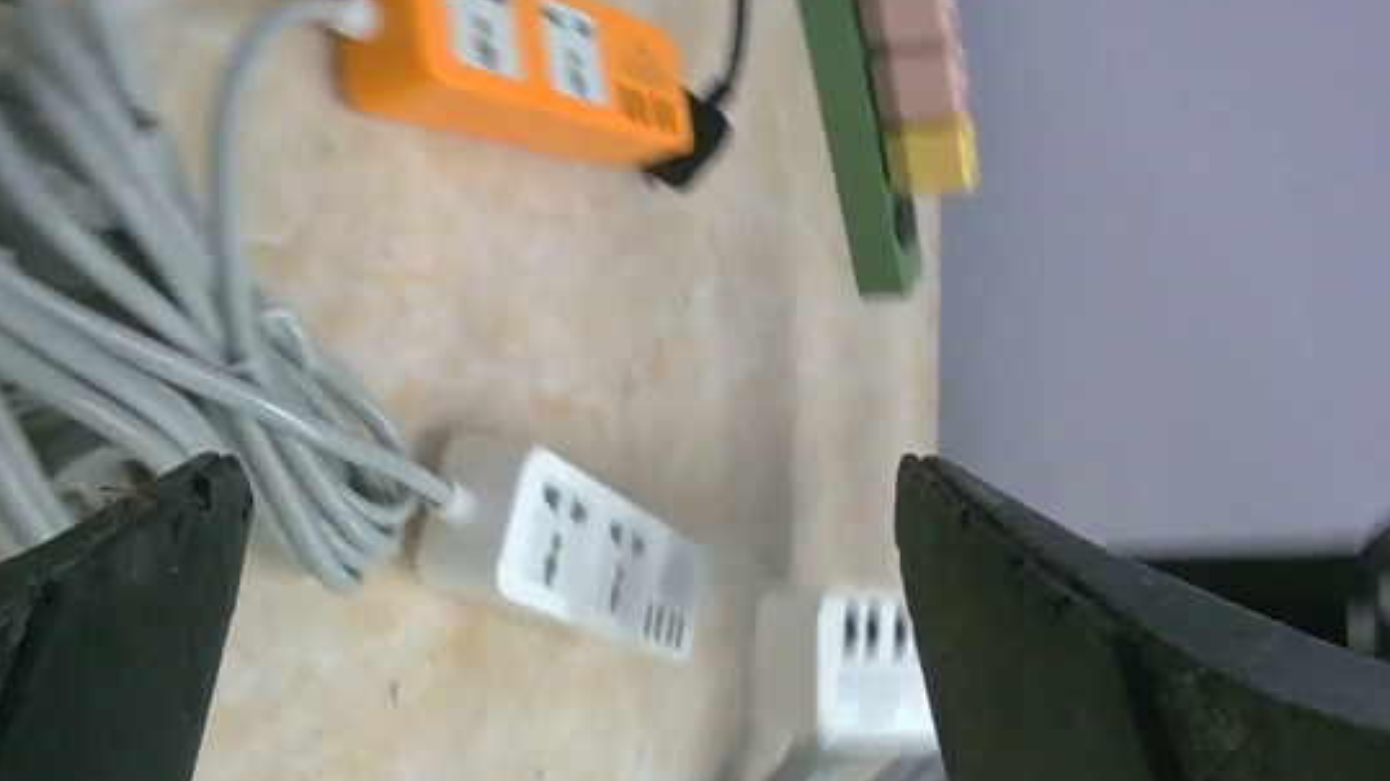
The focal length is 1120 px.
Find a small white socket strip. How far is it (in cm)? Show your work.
Position in the image: (553, 550)
Endpoints: (547, 620), (592, 477)
Size in the image = √((592 - 547)² + (620 - 477)²) = 150 px
Actual size ≈ 5.0 cm
Depth = focal length · actual size / size in the image = 1120 · 5.0 / 150 = 37.3 cm
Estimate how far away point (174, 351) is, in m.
0.251
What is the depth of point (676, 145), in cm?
43.2
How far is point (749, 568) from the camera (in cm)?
57.5
